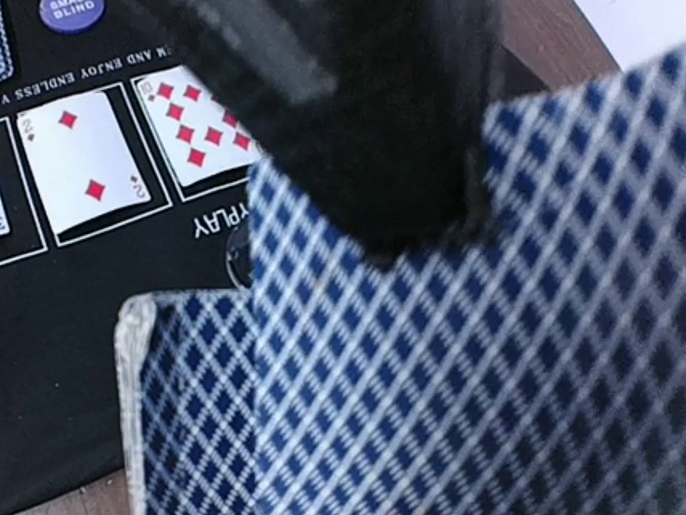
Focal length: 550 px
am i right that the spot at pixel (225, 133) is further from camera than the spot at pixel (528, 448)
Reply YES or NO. YES
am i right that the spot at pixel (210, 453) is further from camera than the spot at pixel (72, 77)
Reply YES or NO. NO
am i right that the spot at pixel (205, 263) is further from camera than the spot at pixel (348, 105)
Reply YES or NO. YES
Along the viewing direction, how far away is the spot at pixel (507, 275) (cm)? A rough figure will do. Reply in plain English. Around 5 cm.
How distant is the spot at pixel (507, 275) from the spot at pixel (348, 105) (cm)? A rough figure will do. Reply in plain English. Around 2 cm, point to point.
